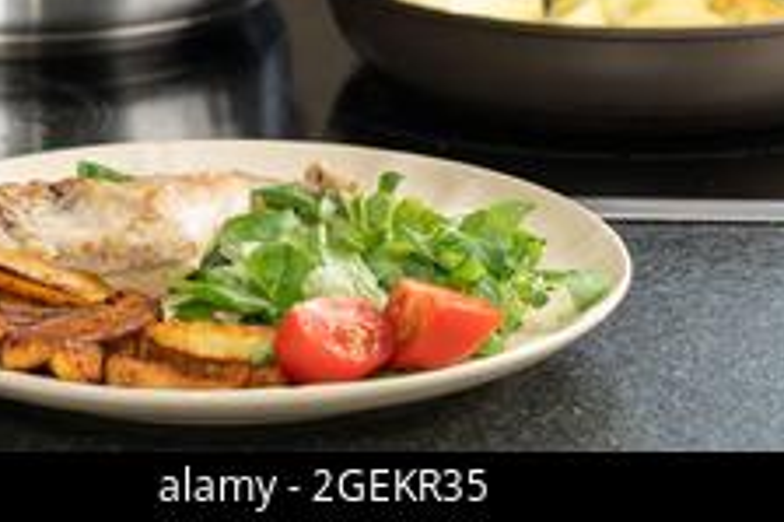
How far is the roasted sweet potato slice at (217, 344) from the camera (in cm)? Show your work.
Endpoints: (145, 335), (273, 347)
True size ≈ 4.6 cm
Size in the image = √((273 - 145)² + (347 - 335)²) = 129 px
Focal length ≈ 4470 px
Depth = focal length · true size / size in the image = 4470 · 4.6 / 129 = 159.4 cm
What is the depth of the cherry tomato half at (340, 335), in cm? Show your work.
Endpoints: (273, 341), (393, 341)
True size ≈ 4.3 cm
Size in the image = 393 - 273 = 120 px
Depth = focal length · true size / size in the image = 4470 · 4.3 / 120 = 160.2 cm
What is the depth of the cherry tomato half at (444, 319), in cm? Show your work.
Endpoints: (387, 319), (502, 319)
True size ≈ 4.1 cm
Size in the image = 502 - 387 = 115 px
Depth = focal length · true size / size in the image = 4470 · 4.1 / 115 = 159.4 cm
